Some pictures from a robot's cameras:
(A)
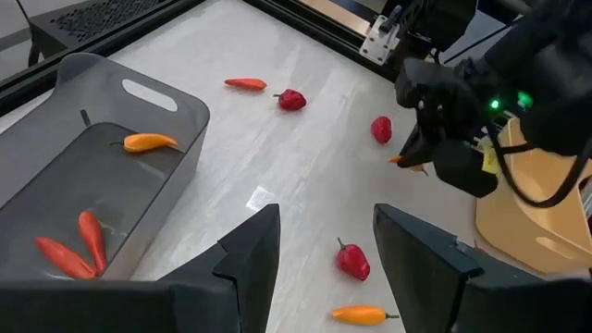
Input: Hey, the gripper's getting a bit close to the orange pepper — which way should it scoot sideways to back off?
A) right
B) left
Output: A
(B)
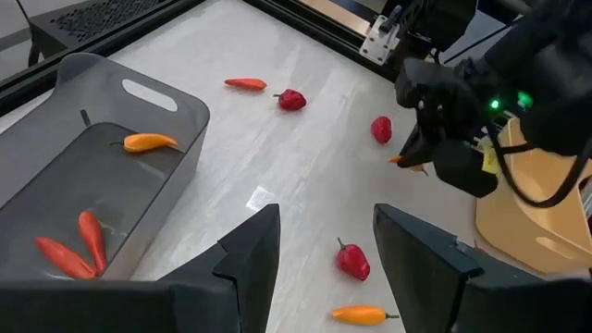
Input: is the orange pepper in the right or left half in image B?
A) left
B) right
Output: A
